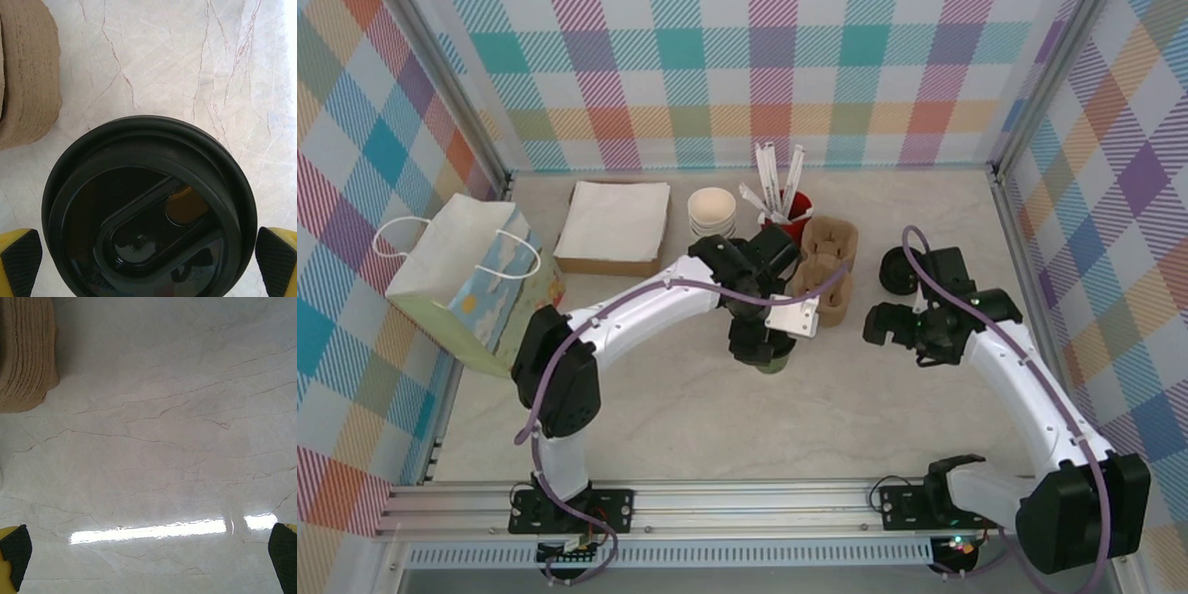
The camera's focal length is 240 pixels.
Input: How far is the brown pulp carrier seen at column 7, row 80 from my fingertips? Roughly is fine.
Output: 100 millimetres.
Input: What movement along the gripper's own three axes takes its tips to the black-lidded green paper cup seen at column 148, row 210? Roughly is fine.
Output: Right 0 millimetres, up 14 millimetres and forward 1 millimetre.
